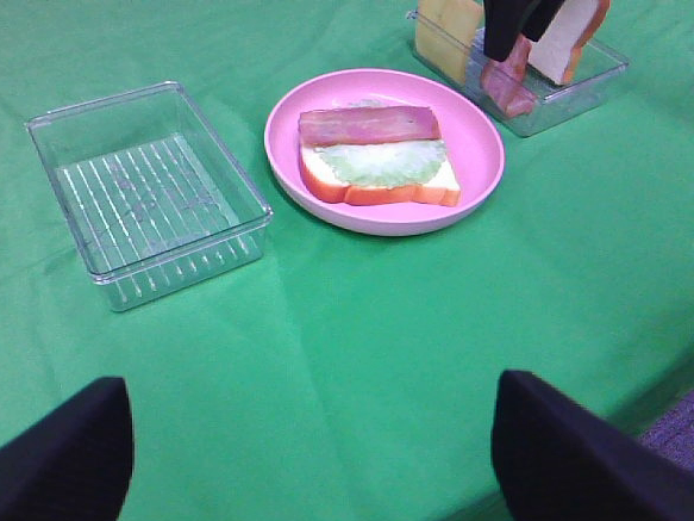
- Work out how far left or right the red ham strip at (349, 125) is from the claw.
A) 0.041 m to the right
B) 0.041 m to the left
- A
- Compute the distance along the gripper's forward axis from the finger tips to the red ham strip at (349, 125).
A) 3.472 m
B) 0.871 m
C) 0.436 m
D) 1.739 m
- C
